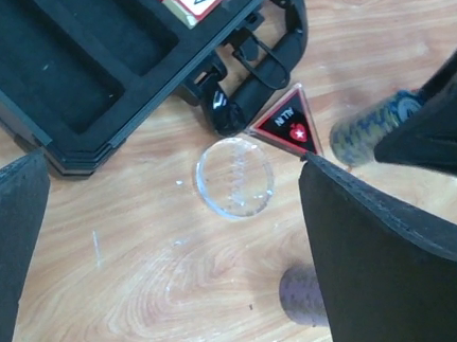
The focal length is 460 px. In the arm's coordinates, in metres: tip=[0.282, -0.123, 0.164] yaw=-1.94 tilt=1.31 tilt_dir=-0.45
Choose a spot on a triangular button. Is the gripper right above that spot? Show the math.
Triangular button: pixel (283, 126)
Spot straight below the gripper: (97, 231)
Error right in the image ≈ 0.136 m
Error up in the image ≈ 0.087 m
Image right, in the arm's axes = (cos(yaw), sin(yaw)) = (cos(-1.94), sin(-1.94)) = (-0.361, -0.933)
Image up, in the arm's axes = (-sin(yaw), cos(yaw)) = (0.933, -0.361)
Move = error right × image right + error up × image up = 0.136 × (-0.361, -0.933) + 0.087 × (0.933, -0.361) = (0.032, -0.158) m
Target = tip + move = (0.282, -0.123) + (0.032, -0.158) = (0.314, -0.281) m
Length of the move = √(0.032² + (-0.158)²) = 0.161 m
Lined up (within 0.02 m)? 0.161 ≥ 0.02, so no
